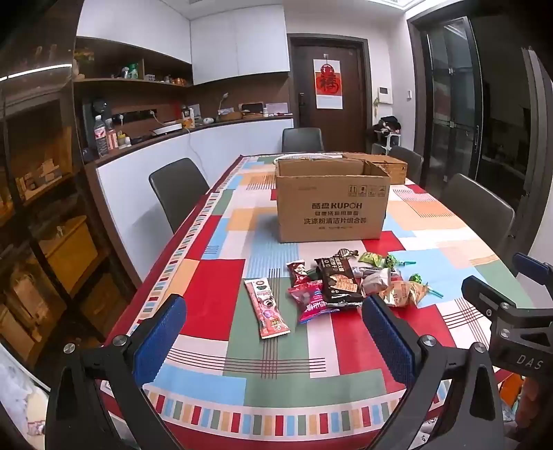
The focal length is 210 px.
range to the spot at pixel 225,395 (inches): 8
camera range to the spot at pixel 337,359 (inches): 9
camera range to the spot at pixel 341,187 (inches): 15
